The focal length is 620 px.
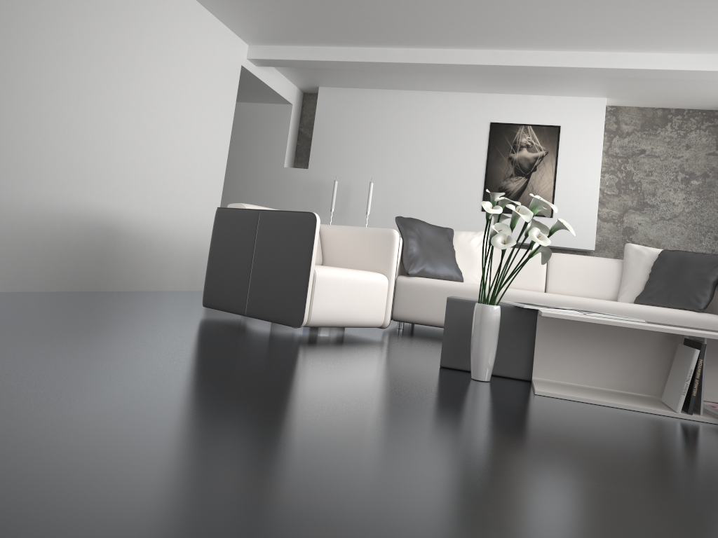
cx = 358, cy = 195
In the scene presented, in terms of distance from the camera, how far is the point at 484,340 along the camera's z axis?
2528 millimetres

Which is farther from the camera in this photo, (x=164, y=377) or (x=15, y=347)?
(x=15, y=347)

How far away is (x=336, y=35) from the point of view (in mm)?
5733

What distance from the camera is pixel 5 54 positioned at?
352 cm

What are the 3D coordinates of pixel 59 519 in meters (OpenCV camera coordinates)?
(-0.42, 0.45, 0.86)

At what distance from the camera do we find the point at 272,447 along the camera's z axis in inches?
51.3

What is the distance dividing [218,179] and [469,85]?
113 inches

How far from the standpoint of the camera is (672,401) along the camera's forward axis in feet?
7.62

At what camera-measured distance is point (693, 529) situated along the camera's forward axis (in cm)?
113

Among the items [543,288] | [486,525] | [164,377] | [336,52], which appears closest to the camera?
[486,525]

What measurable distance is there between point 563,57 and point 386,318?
3066 mm

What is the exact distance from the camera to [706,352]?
8.22ft

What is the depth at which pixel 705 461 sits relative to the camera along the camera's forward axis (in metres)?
1.65

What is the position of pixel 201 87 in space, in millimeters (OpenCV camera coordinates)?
(-1408, -965, 5523)

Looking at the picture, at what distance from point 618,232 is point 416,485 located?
6041mm

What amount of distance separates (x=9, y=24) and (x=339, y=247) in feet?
7.68

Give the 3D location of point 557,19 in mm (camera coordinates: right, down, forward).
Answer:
(1556, -1371, 4832)

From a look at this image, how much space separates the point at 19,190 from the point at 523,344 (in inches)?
118

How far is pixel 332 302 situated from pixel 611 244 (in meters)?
4.32

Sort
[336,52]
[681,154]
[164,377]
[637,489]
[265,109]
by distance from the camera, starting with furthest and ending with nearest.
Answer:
1. [265,109]
2. [681,154]
3. [336,52]
4. [164,377]
5. [637,489]

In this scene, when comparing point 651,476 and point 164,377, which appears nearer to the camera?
point 651,476

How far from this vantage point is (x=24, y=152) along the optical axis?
3.71 metres

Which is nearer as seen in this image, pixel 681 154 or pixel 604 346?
pixel 604 346
